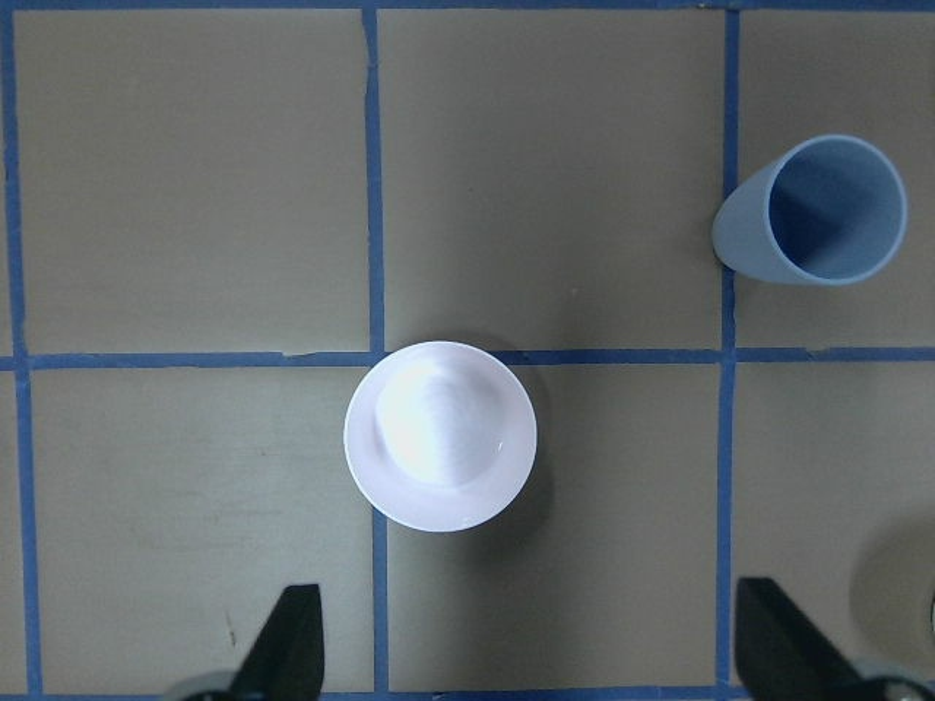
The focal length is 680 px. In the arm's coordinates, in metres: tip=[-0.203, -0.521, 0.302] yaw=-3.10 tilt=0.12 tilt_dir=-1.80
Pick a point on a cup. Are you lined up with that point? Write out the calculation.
Cup: pixel (820, 218)
Going straight down, the gripper lands at: (480, 437)
Offset right in the image ~ 0.215 m
Offset up in the image ~ 0.137 m
Image right, in the arm's axes = (cos(yaw), sin(yaw)) = (cos(-3.10), sin(-3.10)) = (-0.999, -0.042)
Image up, in the arm's axes = (-sin(yaw), cos(yaw)) = (0.042, -0.999)
Move = offset right * image right + offset up * image up = 0.215 * (-0.999, -0.042) + 0.137 * (0.042, -0.999) = (-0.209, -0.146) m
Goal = tip + move = (-0.203, -0.521) + (-0.209, -0.146) = (-0.412, -0.667) m
Distance to move = sqrt((-0.209)**2 + (-0.146)**2) = 0.255 m
Lined up (within 0.02 m)? 0.255 >= 0.02, so no
